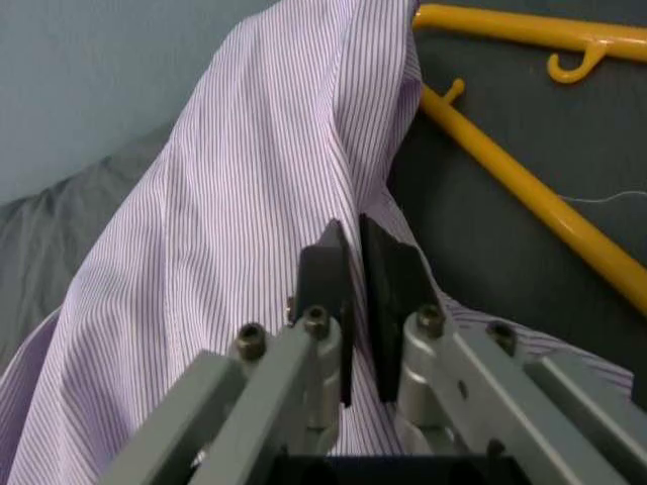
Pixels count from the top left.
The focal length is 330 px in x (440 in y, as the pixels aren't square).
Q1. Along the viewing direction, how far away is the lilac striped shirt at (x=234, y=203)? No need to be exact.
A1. 16 cm

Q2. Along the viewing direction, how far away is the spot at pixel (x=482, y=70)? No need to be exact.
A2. 21 cm

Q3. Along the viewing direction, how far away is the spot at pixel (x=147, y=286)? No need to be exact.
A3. 17 cm

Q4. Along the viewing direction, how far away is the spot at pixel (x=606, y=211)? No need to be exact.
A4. 15 cm

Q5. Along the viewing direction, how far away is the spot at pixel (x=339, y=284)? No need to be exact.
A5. 10 cm

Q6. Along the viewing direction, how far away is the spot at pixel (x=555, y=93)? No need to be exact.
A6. 18 cm

